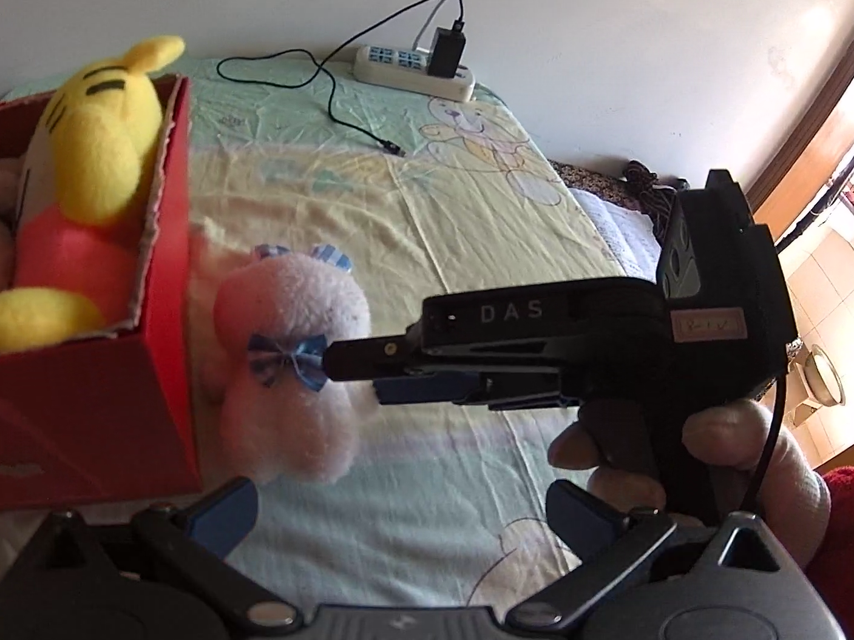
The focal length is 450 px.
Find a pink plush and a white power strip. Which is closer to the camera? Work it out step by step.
Pink plush: pixel (289, 427), depth ≈ 19.7 cm
White power strip: pixel (397, 68), depth ≈ 50.0 cm
Comparison: 19.7 < 50.0
Closer: pink plush
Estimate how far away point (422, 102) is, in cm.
51.5
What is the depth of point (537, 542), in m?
0.234
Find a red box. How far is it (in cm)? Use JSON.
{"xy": [87, 419], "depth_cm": 12.1}
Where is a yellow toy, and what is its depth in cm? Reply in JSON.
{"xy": [90, 156], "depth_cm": 11.2}
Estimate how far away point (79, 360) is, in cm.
9.9
